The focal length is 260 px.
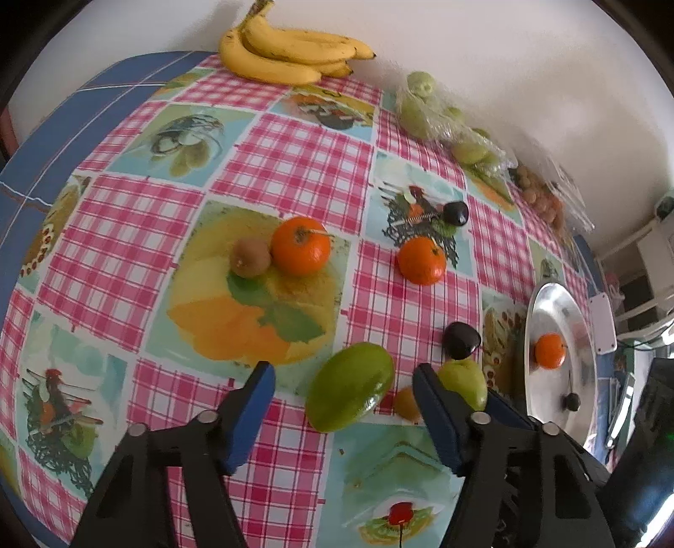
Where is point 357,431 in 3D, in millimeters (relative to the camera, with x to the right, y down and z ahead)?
(10, 84, 146)

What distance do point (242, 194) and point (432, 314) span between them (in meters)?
0.175

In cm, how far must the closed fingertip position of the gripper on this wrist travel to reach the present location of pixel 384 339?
5.4

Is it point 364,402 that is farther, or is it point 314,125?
point 314,125

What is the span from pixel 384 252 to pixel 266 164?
0.126 meters

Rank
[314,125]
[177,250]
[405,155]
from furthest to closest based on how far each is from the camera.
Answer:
1. [405,155]
2. [314,125]
3. [177,250]

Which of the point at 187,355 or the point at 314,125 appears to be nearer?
the point at 187,355

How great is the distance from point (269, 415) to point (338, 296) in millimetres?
88

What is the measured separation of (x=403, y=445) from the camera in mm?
151

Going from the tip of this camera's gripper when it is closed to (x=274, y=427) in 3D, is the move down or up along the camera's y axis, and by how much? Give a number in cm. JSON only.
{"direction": "down", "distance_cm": 4.0}

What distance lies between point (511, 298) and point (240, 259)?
10.42 inches

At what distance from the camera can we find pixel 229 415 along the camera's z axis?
73mm

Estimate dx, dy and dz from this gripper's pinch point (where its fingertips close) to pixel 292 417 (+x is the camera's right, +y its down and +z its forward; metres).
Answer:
(-0.029, 0.035, 0.007)

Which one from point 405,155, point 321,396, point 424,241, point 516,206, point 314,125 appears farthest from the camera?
point 516,206

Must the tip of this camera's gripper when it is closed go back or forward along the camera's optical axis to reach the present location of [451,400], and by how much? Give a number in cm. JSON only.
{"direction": "back", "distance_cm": 4.7}

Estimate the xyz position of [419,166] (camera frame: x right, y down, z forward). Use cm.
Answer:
(8.9, -14.7, 25.7)

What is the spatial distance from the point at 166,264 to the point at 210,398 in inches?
3.55

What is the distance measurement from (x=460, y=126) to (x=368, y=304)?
253mm

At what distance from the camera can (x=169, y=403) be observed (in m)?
0.116

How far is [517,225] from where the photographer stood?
0.297m

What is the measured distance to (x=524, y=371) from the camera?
16.8 cm

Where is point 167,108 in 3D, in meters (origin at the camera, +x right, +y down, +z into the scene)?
(-0.196, -0.212, 0.182)

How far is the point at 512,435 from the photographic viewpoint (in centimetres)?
6.3

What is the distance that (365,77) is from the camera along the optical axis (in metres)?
0.309

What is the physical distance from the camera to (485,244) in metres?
0.252

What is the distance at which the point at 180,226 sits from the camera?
6.00 inches

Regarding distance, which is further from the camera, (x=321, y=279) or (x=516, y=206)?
(x=516, y=206)
